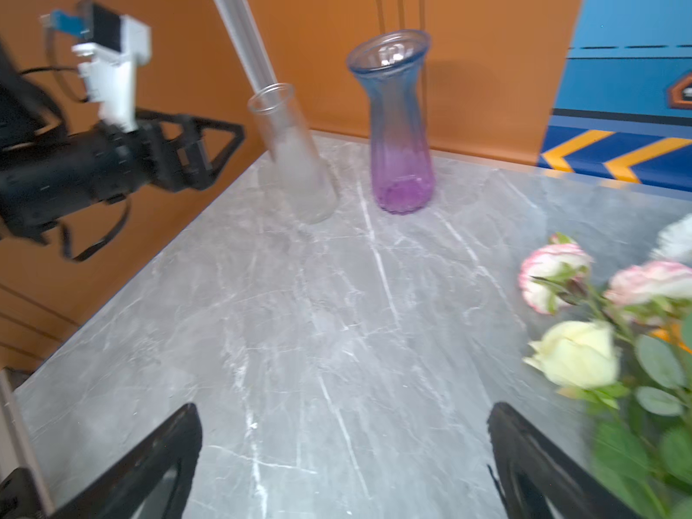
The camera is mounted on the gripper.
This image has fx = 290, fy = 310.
<question>Depth of the spot at (658,24) from the viewer?
Options: 902 mm | 536 mm | 319 mm | 189 mm</question>
<answer>319 mm</answer>
<question>Let me know the depth of the spot at (312,213).
Options: 991 mm | 513 mm</question>
<answer>513 mm</answer>
<question>How far from the camera would you say the spot at (29,476) is?
Options: 379 mm | 812 mm | 554 mm</question>
<answer>379 mm</answer>
<question>Please report the distance between the lens and the spot at (624,190).
Options: 413 mm | 211 mm</question>
<answer>413 mm</answer>
<question>Which one is closer up, the spot at (363,124) or the spot at (364,225)?
Options: the spot at (363,124) | the spot at (364,225)</question>
<answer>the spot at (364,225)</answer>
<question>What's the z-distance of the spot at (78,411) from the camera?
Options: 1552 mm | 420 mm | 808 mm</question>
<answer>420 mm</answer>
